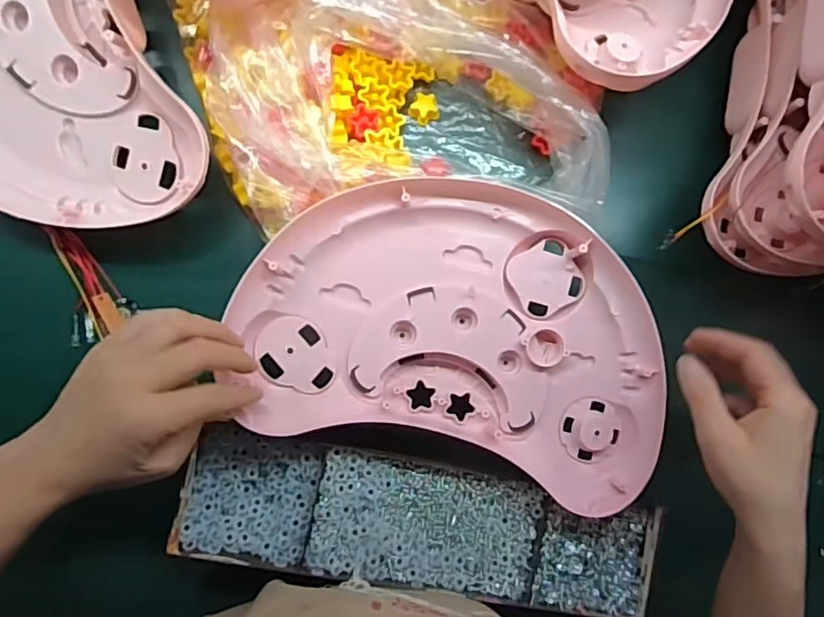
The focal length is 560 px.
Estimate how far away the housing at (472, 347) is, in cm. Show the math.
Edge pixels: (230, 296), (665, 406)
Physical size ≈ 35.6 cm
Apparent size = √((665 − 230)² + (406 − 296)²) = 449 px
Distance = focal length × physical size / apparent size = 560 × 35.6 / 449 = 44.4 cm
